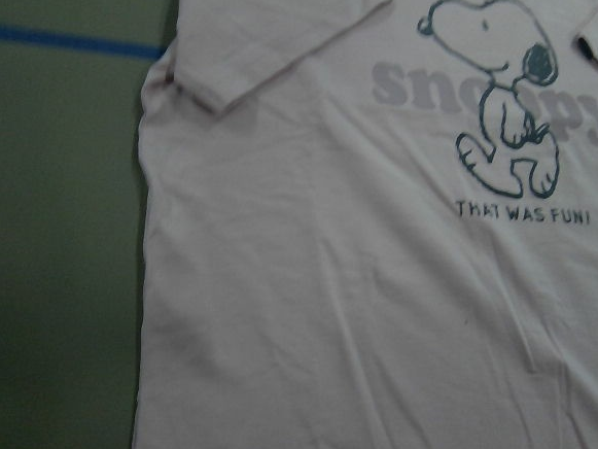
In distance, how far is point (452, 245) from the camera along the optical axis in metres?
0.305

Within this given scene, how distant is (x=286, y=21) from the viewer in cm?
31.8

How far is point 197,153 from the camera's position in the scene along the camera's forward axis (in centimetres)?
27.4

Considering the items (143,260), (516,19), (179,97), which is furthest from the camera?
(516,19)

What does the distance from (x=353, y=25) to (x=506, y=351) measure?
0.781ft

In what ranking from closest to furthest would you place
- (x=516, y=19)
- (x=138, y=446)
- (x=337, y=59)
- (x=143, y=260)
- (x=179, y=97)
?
(x=138, y=446) < (x=143, y=260) < (x=179, y=97) < (x=337, y=59) < (x=516, y=19)

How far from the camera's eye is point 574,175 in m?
0.354

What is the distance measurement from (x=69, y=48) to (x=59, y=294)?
139 millimetres

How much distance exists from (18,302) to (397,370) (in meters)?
0.203

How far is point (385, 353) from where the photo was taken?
0.899 feet

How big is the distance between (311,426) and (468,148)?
0.210 m

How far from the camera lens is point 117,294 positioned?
0.801ft

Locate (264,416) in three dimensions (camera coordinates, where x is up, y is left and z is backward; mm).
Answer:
(-100, 18, -248)

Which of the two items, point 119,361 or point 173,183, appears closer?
point 119,361

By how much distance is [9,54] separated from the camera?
0.261 metres

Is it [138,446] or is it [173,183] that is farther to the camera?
[173,183]

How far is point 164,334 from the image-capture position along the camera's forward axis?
243 millimetres

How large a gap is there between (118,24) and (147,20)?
1.7 centimetres

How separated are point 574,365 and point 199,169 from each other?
0.269m

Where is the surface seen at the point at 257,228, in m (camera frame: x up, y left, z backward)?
(-0.002, 0.023, -0.273)

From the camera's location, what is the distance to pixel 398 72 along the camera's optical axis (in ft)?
1.092

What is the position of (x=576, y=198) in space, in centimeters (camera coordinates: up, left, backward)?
(1.9, -20.2, -34.9)
